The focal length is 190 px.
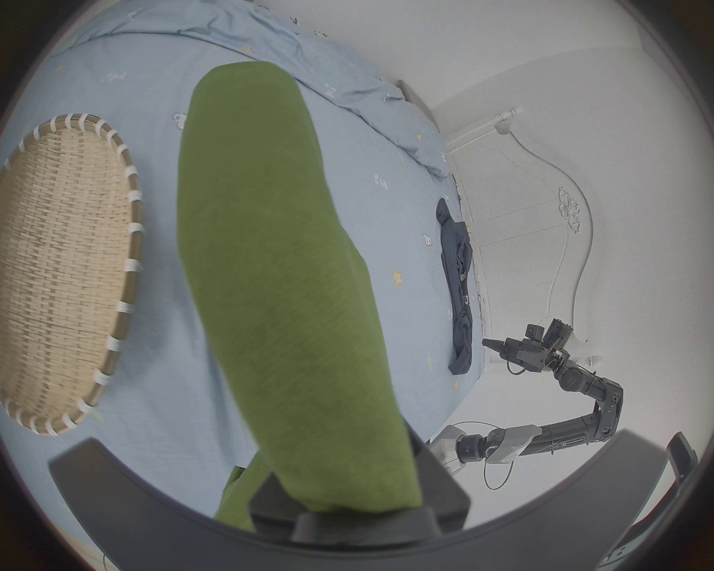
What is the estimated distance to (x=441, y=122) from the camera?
45.64 inches

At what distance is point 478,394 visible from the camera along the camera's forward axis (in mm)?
844

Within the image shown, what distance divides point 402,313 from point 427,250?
24.1 cm

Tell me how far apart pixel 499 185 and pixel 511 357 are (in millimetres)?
983

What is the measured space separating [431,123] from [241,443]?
1216 millimetres

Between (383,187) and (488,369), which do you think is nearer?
(383,187)

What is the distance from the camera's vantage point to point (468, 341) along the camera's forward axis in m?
0.595

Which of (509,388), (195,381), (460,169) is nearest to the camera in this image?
(195,381)

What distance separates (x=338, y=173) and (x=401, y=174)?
10.92 inches

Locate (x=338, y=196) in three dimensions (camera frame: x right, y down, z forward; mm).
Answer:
(-31, -162, 333)

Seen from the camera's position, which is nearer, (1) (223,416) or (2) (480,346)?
(1) (223,416)

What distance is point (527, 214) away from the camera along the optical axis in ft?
2.376

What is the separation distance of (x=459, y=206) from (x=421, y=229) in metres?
0.618

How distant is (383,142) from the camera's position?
0.503 m

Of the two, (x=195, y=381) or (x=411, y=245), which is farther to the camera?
(x=411, y=245)

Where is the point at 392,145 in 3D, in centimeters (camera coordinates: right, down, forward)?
(12.4, -46.2, 54.4)

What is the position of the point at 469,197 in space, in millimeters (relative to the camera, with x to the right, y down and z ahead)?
(663, -509, 959)

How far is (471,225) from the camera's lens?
95.7cm

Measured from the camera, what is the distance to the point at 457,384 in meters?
0.572

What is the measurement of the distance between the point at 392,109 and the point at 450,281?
61.6 cm

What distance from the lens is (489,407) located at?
786mm

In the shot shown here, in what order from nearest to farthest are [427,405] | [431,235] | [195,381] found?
[195,381]
[427,405]
[431,235]

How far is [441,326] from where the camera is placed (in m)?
0.531
